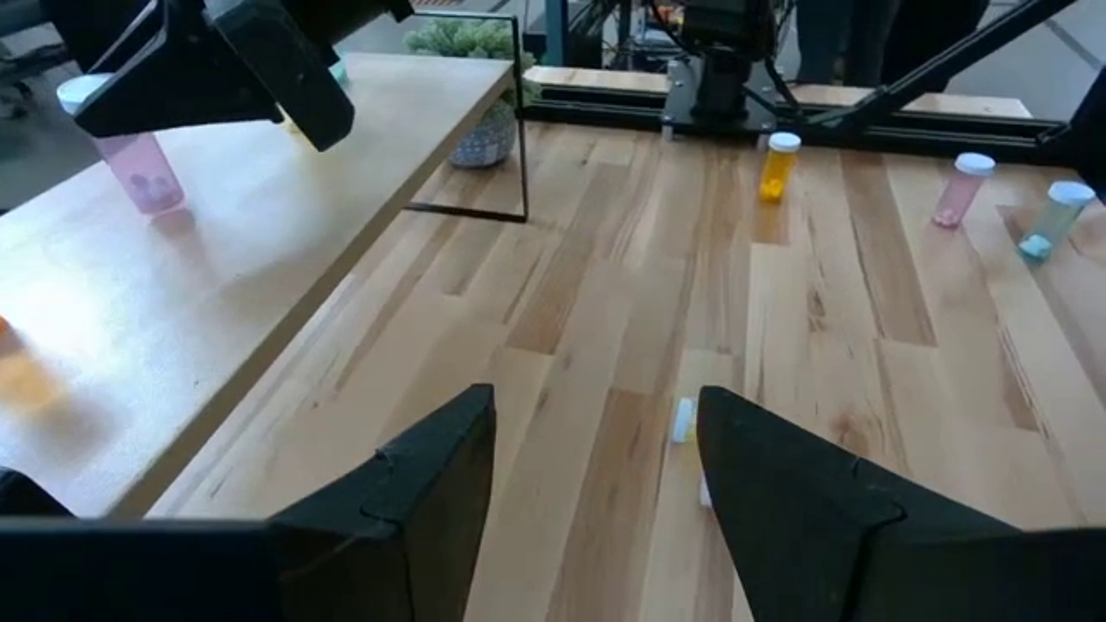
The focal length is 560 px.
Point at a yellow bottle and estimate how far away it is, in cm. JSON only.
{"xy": [785, 144], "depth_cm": 50.4}
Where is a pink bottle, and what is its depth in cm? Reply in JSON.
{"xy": [973, 163], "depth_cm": 46.9}
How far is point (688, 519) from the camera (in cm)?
31.1
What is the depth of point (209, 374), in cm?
20.2
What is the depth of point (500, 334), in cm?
42.3
